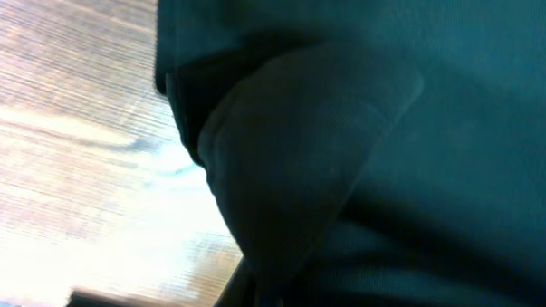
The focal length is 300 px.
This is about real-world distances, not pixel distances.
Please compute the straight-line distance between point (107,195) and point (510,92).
Approx. 24.2 centimeters.
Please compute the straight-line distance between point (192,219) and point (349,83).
Approx. 14.7 centimeters.
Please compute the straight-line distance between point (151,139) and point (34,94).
Approx. 6.9 centimeters.
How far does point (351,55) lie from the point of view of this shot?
Approx. 12.7 centimeters.
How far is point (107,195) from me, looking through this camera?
Approx. 20.7 centimeters.
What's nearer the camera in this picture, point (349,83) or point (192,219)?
Point (349,83).
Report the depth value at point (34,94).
Approx. 16.6 centimeters.
